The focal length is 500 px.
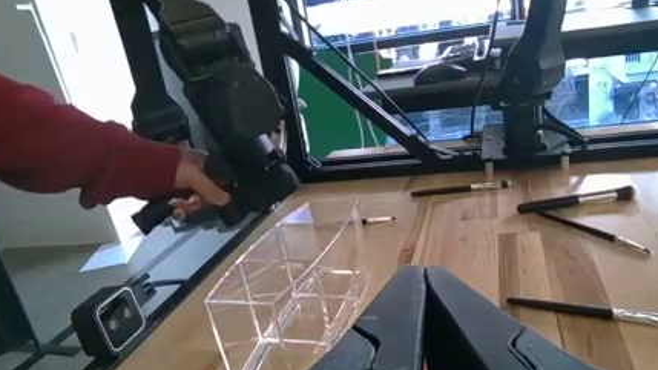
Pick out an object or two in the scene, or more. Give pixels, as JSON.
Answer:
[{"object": "red sleeve", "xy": [135, 165]}]

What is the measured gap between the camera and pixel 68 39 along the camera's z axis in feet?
8.593

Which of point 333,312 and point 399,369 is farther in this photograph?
point 333,312

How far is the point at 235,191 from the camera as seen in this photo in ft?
1.654

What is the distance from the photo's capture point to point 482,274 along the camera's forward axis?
0.460 metres

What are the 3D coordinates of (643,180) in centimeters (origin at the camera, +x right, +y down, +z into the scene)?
(39.7, -0.6, 59.0)

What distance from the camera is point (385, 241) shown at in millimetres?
567

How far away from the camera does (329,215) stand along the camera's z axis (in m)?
0.682

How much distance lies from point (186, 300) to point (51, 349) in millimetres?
2092

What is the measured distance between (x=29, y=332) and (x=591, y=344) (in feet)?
8.182

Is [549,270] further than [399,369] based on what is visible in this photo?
Yes

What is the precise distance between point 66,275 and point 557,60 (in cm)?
298.4

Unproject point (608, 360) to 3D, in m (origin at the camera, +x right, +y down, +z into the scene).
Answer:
(0.193, 0.121, 0.321)

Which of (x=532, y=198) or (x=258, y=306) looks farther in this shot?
(x=532, y=198)

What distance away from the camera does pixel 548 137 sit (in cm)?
71.8

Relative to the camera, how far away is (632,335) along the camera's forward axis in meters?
0.338

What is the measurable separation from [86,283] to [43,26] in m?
1.306

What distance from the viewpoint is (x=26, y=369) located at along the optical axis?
6.971 ft
